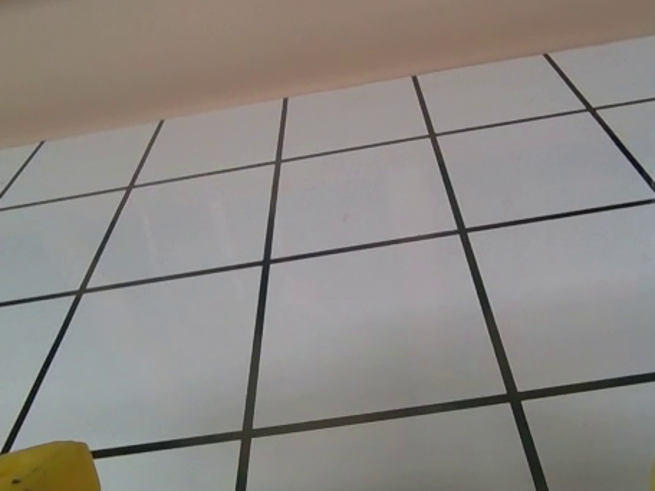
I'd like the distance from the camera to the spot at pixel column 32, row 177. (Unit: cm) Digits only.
42.1
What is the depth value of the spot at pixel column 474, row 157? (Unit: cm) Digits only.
33.0
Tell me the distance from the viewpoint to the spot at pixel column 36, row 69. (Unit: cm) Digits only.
46.9
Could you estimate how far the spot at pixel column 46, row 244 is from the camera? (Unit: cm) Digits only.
34.6
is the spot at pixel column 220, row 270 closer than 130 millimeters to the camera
no
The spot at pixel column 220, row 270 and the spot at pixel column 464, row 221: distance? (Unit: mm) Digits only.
127
